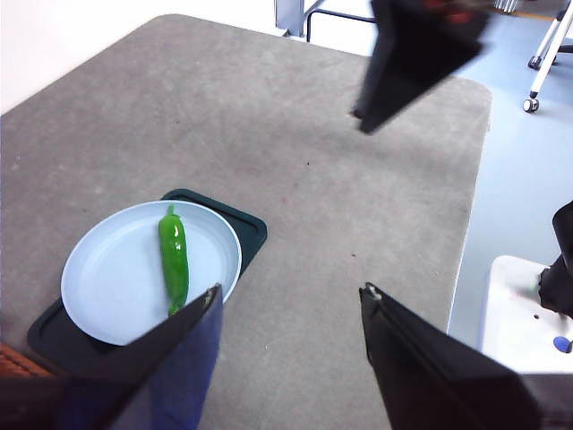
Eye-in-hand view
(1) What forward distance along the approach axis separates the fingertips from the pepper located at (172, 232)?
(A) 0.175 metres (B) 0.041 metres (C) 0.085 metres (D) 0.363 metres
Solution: (D) 0.363 metres
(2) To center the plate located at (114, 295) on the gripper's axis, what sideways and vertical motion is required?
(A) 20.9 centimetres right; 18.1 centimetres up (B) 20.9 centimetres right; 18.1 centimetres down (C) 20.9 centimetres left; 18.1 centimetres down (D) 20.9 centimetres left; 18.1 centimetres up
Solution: (C) 20.9 centimetres left; 18.1 centimetres down
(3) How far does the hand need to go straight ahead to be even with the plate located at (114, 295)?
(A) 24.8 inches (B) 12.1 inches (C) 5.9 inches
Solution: (B) 12.1 inches
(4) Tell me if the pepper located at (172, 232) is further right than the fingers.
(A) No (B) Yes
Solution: (A) No
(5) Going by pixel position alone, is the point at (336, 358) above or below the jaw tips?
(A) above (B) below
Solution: (B) below
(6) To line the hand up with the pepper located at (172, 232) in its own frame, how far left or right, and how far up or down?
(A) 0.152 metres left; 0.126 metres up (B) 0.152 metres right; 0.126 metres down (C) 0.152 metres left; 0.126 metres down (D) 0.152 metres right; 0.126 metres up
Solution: (C) 0.152 metres left; 0.126 metres down
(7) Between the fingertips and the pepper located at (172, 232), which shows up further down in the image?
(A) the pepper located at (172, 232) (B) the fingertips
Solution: (B) the fingertips
